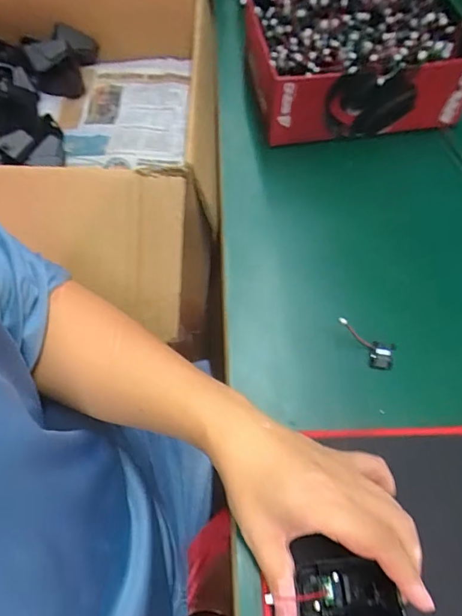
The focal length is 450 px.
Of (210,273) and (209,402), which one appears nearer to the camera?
(209,402)

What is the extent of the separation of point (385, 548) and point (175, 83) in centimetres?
65.0

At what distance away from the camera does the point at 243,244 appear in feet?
1.723

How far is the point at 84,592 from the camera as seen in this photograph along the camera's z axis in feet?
0.948

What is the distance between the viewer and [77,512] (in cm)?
30.8

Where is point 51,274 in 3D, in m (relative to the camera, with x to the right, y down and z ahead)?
(-0.151, -0.028, 0.379)

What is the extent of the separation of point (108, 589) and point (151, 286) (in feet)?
0.908

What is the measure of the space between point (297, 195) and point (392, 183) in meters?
0.102

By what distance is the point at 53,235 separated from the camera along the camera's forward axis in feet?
1.532

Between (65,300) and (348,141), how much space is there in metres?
0.377

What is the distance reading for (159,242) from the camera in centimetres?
47.3

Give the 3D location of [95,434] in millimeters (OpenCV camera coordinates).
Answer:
(-121, 113, 399)

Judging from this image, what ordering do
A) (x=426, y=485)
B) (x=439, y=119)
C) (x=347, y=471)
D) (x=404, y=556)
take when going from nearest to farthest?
(x=404, y=556) < (x=347, y=471) < (x=426, y=485) < (x=439, y=119)

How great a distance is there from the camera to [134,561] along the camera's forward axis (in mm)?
380

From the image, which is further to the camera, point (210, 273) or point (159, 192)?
point (210, 273)

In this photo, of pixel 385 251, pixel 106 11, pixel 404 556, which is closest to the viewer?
pixel 404 556

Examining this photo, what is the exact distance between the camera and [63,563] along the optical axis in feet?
0.899

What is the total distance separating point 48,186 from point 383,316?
357 millimetres

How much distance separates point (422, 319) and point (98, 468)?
1.081 ft

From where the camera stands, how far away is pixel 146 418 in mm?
365

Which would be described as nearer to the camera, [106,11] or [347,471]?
[347,471]

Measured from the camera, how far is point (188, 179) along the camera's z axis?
0.465 meters

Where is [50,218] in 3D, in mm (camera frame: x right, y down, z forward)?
(-186, -92, 461)
